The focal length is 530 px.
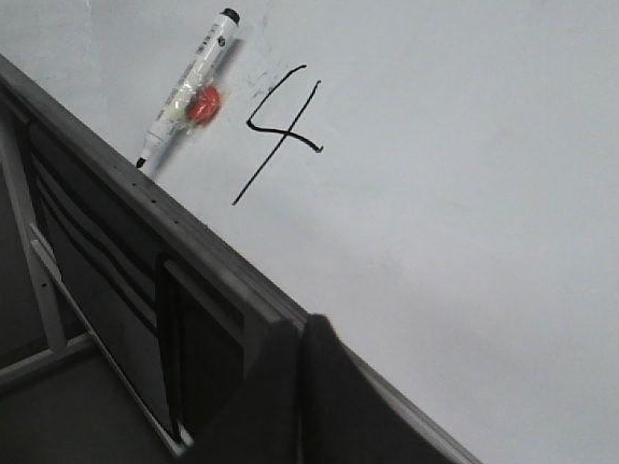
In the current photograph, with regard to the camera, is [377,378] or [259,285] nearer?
[377,378]

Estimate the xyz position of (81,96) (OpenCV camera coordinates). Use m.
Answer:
(-0.210, -0.125, 0.481)

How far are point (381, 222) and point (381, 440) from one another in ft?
0.683

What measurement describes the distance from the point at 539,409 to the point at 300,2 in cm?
29.8

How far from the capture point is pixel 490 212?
248 mm

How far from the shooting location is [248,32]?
0.389 meters

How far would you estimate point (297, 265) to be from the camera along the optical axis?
290 mm

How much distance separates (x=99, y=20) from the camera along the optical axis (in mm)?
517

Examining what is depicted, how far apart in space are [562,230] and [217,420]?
0.649 feet

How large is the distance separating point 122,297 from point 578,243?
0.508m

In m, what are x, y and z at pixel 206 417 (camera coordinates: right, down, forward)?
(-0.109, 0.195, 0.564)

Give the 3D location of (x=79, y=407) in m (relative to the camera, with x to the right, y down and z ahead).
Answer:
(-0.509, 0.387, 1.182)

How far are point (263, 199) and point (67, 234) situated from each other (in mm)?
458

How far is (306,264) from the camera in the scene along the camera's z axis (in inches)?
11.32

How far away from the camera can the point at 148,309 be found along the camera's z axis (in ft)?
1.803

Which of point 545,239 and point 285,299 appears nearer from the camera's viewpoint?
point 545,239

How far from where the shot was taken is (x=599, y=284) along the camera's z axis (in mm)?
216

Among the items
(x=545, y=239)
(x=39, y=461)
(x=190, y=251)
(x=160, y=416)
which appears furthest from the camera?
(x=39, y=461)

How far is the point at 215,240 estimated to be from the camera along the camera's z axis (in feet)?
1.070

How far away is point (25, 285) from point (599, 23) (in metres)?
1.168

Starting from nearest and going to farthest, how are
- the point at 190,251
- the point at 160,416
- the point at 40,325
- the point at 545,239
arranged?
the point at 545,239
the point at 190,251
the point at 160,416
the point at 40,325

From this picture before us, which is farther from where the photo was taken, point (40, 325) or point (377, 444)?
point (40, 325)

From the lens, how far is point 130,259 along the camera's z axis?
0.515m
